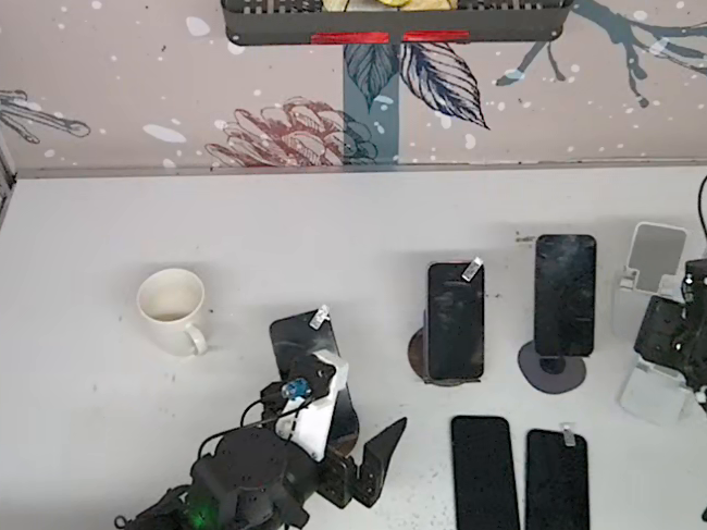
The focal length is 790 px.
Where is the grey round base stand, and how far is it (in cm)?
(555, 373), 100.4 cm
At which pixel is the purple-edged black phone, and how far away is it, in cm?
(455, 307), 95.7 cm
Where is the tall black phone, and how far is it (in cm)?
(565, 308), 94.3 cm
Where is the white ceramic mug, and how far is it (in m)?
(171, 299), 1.002 m
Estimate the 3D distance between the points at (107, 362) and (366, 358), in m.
0.336
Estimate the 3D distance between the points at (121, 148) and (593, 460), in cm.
82.0
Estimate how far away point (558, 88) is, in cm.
118.1
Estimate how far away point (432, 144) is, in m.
1.250
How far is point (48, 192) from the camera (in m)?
1.248
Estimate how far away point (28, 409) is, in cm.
98.6
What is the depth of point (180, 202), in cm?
125.6
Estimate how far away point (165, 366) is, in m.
1.018
